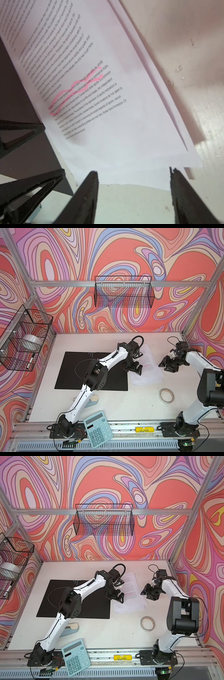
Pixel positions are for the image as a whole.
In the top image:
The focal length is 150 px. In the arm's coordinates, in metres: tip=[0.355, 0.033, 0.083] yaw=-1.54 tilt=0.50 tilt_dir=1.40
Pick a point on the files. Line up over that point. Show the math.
Files: pixel (111, 74)
Where the gripper would land: (163, 122)
Gap right in the picture ≈ -0.059 m
Gap up in the picture ≈ 0.039 m
Picture right, in the arm's axes = (cos(yaw), sin(yaw)) = (cos(-1.54), sin(-1.54)) = (0.031, -1.000)
Picture up, in the arm's axes = (-sin(yaw), cos(yaw)) = (1.000, 0.031)
Move = gap right × picture right + gap up × picture up = -0.059 × (0.031, -1.000) + 0.039 × (1.000, 0.031) = (0.037, 0.060) m
Goal = tip + move = (0.355, 0.033) + (0.037, 0.060) = (0.392, 0.093) m
Length of the move = √(0.037² + 0.060²) = 0.070 m
Already lined up (within 0.02 m)? 0.070 ≥ 0.02, so no
